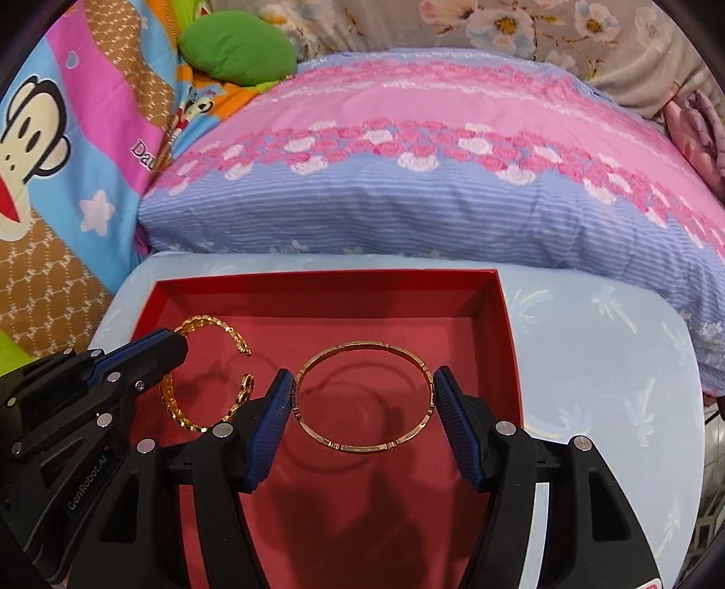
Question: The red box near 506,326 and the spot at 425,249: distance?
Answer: It comes to 13.2 centimeters.

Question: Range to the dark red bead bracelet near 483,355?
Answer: I don't see a dark red bead bracelet.

